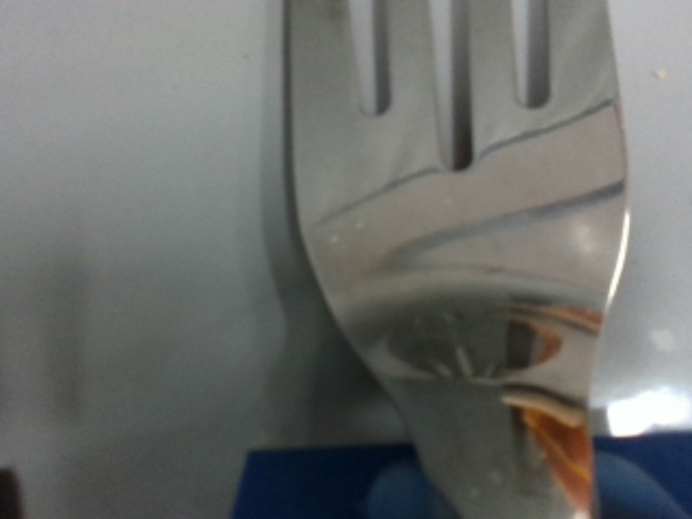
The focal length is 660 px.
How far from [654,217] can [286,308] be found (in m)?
0.05

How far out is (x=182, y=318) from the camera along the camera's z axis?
0.09 metres

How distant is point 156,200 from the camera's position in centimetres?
9.0

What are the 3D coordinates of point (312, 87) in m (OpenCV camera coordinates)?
(-0.006, -0.022, 0.087)

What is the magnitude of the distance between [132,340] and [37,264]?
17 mm

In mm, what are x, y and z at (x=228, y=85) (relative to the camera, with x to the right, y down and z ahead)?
(-18, -24, 91)

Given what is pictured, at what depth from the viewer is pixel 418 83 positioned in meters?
0.09

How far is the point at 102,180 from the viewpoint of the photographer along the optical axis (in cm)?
9.1

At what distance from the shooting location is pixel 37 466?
8.7 centimetres

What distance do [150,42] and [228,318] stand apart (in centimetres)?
4.0

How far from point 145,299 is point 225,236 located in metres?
0.01

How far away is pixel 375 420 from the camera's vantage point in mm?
86

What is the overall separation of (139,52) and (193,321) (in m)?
0.04

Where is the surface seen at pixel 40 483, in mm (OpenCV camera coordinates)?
(-41, 29, 86)

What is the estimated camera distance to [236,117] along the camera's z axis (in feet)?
0.30

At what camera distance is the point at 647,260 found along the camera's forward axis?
8.7 cm

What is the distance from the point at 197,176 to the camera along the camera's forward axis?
90 millimetres

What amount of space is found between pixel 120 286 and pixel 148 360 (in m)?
0.01
